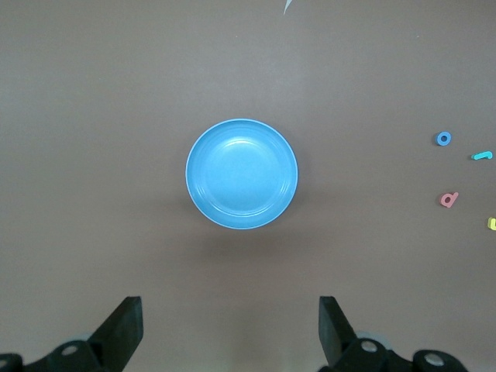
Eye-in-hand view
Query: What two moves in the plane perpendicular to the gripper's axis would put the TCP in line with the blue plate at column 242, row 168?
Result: left by 0.5 centimeters; up by 6.6 centimeters
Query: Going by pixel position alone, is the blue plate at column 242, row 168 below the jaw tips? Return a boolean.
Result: false
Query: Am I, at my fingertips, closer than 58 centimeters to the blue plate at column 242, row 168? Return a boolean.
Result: true
